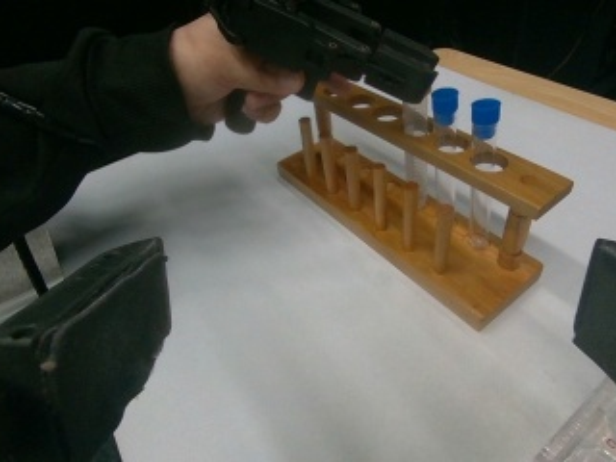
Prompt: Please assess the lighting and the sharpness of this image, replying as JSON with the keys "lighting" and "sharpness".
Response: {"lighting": "dim", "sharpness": "slightly soft"}

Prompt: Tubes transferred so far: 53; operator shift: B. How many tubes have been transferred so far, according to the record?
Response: 53 tubes

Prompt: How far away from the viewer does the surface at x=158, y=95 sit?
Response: 276 millimeters

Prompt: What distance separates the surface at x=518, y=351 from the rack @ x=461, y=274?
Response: 59 millimeters

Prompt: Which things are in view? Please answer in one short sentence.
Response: A wooden rack, clear tubes with blue caps, a hand holding a black gripper-like device, dark gripper jaws and a white table surface are in view.

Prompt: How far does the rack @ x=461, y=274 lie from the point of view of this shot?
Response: 280 millimeters

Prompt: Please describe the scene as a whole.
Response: A wooden test tube rack with a row of upright pegs stands on a white surface, holding a few clear tubes, with blue caps visible. A person in a dark sleeve reaches in from the left, holding a black mechanical device over the rack. Dark gripper jaws appear at the left and right edges, and the background is mostly black.

